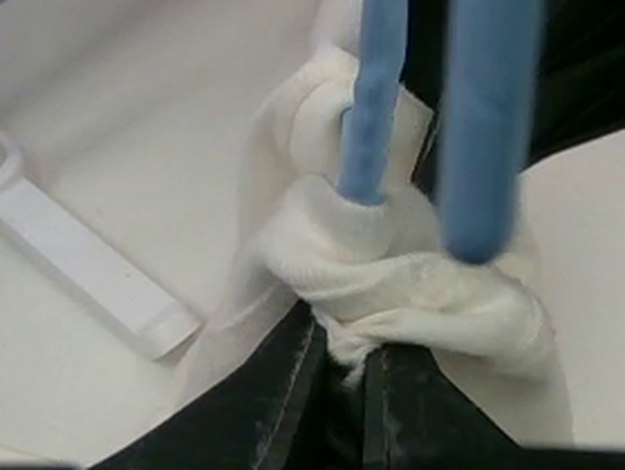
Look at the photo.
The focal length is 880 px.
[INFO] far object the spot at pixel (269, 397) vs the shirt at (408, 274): The shirt at (408, 274)
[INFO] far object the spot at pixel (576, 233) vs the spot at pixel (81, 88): The spot at pixel (81, 88)
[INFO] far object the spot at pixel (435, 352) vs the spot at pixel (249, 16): The spot at pixel (249, 16)
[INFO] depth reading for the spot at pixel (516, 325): 13.3 cm
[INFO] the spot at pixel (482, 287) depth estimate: 13.1 cm
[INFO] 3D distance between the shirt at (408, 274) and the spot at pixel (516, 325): 1.9 cm
